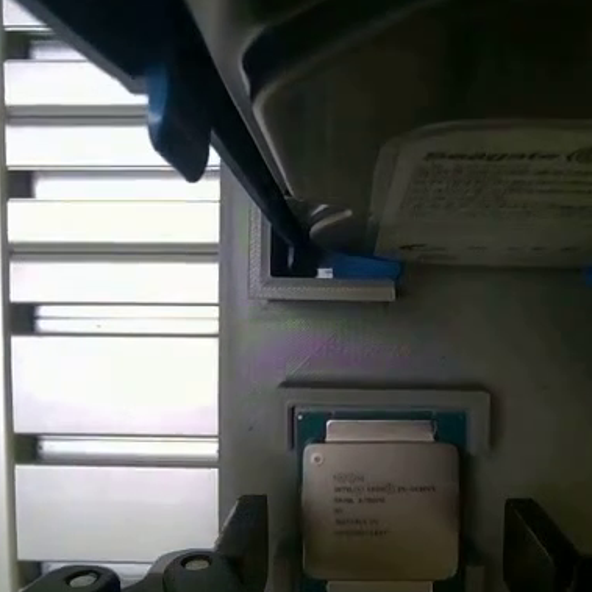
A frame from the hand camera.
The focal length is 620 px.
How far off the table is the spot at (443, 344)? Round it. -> It's 0 cm up.
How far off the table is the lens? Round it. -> The camera is at 18 cm.
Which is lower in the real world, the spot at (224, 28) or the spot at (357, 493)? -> The spot at (357, 493) is lower.
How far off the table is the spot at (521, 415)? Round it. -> Its height is 0 cm.
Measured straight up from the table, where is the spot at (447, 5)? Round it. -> It's 14 cm up.
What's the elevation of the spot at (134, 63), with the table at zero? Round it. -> It's 13 cm up.
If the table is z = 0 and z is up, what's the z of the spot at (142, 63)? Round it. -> Its height is 13 cm.
